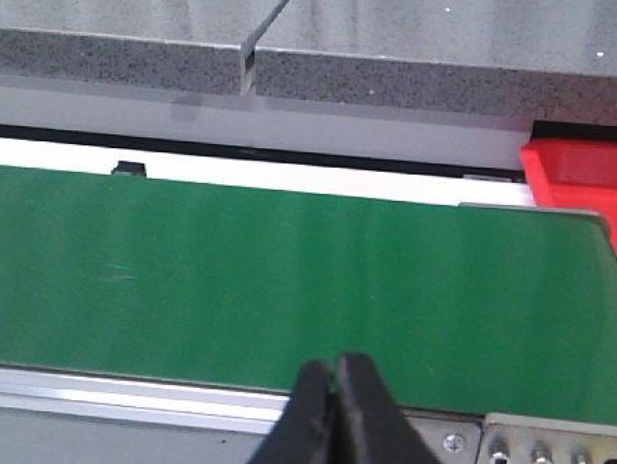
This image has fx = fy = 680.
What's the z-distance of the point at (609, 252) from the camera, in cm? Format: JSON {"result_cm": 33}
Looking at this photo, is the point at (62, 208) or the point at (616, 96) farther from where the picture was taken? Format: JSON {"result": "point at (616, 96)"}
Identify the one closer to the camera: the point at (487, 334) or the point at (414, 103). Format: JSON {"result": "point at (487, 334)"}
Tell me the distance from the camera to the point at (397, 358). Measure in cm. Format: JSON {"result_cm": 26}
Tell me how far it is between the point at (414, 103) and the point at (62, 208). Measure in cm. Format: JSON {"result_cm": 27}
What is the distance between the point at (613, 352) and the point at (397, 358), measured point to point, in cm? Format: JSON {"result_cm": 9}
